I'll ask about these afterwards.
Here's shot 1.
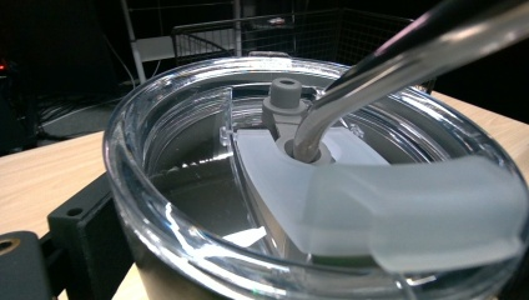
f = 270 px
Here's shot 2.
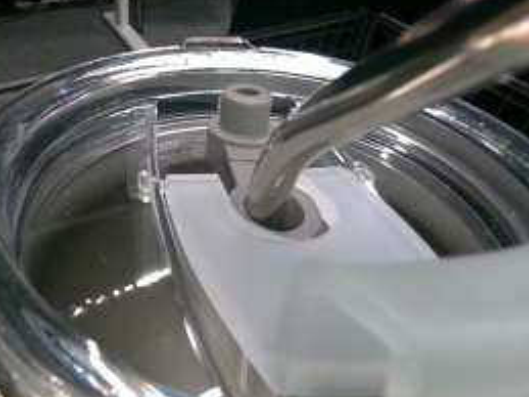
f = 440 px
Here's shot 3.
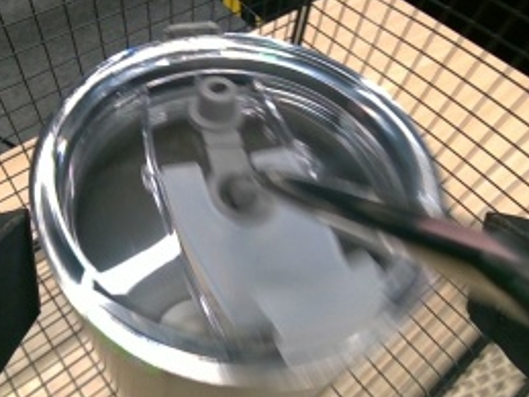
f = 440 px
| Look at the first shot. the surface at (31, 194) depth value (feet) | 1 |
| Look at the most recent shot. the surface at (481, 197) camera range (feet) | 1 |
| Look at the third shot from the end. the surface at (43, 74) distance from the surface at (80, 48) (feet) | 1 |
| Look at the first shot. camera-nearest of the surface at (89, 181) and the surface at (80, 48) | surface at (89, 181) |
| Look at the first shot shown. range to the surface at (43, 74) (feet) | 5 |
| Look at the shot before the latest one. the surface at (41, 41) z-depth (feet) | 6 |
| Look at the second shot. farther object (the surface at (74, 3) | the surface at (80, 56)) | surface at (74, 3) |
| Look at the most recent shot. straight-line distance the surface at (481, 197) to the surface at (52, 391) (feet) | 1 |
